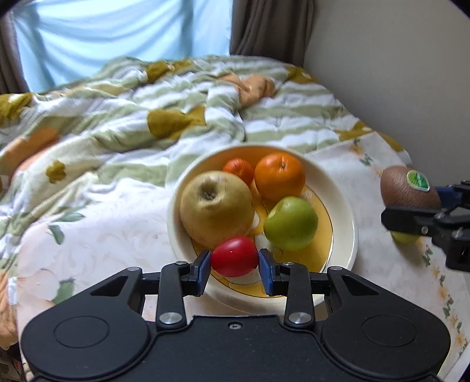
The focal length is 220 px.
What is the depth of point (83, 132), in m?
0.547
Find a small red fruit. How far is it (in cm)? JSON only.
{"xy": [234, 256], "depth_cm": 13.2}
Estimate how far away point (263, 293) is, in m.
0.191
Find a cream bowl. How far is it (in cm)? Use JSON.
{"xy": [348, 226], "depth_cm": 21.7}
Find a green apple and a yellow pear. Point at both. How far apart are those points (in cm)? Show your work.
Green apple: at (291, 223), depth ≈ 18.8 cm
Yellow pear: at (216, 206), depth ≈ 17.6 cm
Difference across the image ≈ 6.6 cm
Depth difference = 18.8 − 17.6 = 1.2 cm
Distance = √(difference across the image² + depth difference²) = √(6.6² + 1.2²) = 6.7 cm
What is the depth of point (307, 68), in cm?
107.7
